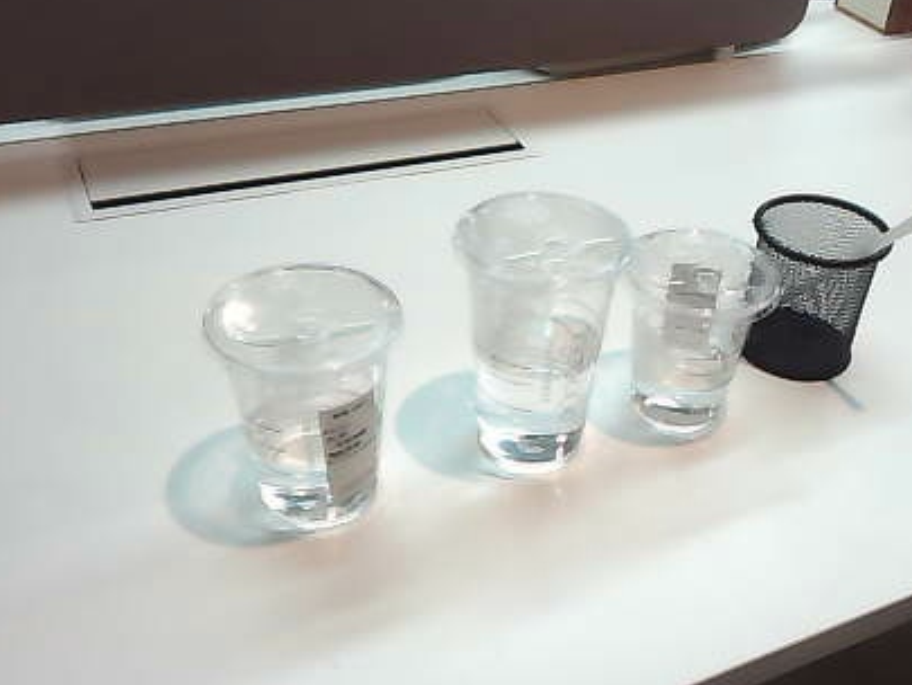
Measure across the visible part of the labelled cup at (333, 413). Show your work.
True size ≈ 14.0 cm
Opposite edges: (284, 267), (366, 507)
Apparent size = √((366 - 284)² + (507 - 267)²) = 254 px
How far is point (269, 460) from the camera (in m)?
0.532
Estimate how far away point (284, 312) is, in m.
0.510
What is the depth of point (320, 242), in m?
0.800
